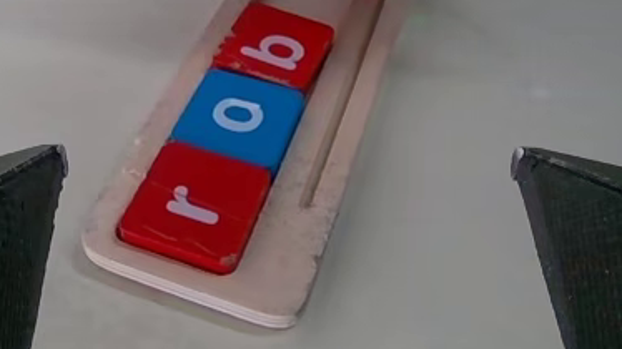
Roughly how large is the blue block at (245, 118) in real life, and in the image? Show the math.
Real size ≈ 3.1 cm
Endpoints: (190, 100), (291, 134)
Apparent size = sqrt((291 - 190)^2 + (134 - 100)^2) = 107 px
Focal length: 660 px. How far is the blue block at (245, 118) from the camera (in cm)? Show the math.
Depth = focal length * real size / apparent size = 660 * 3.1 / 107 = 19.1 cm
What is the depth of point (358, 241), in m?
0.172
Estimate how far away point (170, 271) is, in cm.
16.1
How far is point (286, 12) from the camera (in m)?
0.219
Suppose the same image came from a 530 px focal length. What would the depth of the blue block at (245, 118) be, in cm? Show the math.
Depth = focal length * real size / apparent size = 530 * 3.1 / 107 = 15.4 cm
